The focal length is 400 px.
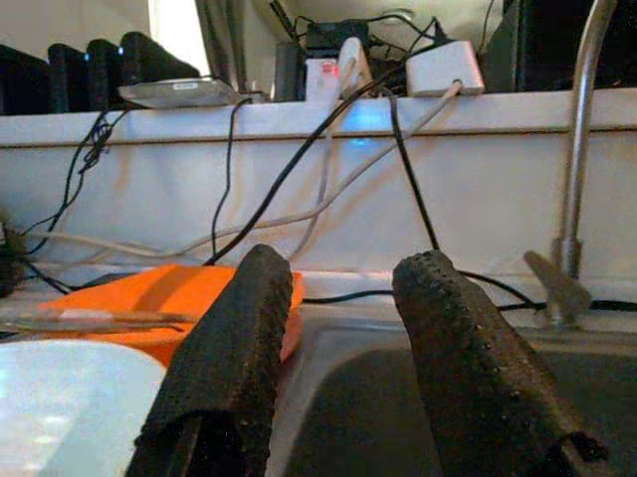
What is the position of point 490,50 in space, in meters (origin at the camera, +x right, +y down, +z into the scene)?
(0.266, -0.289, 0.613)

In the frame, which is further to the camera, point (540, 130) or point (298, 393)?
point (540, 130)

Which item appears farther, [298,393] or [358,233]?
[358,233]

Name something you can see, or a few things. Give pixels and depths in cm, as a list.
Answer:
- ledge (299,119): 45.4 cm
- faucet (577,170): 38.3 cm

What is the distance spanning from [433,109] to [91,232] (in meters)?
0.47

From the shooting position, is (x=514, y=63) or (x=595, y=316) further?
(x=514, y=63)

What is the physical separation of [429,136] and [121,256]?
42.8 centimetres

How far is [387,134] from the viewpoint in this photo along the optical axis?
1.482 ft

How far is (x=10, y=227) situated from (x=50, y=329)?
15.94 inches

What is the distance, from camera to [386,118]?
0.44 metres

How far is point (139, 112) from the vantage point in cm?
49.2

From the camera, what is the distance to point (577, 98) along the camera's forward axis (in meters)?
0.37

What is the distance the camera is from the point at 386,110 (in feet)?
1.43

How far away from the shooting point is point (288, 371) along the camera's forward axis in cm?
33.2

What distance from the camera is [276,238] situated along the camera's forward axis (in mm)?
499

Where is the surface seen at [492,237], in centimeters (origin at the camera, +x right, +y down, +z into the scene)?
(19.9, 0.2, 45.6)

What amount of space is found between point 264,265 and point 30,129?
58.8 centimetres

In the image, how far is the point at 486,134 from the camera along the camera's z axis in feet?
1.44
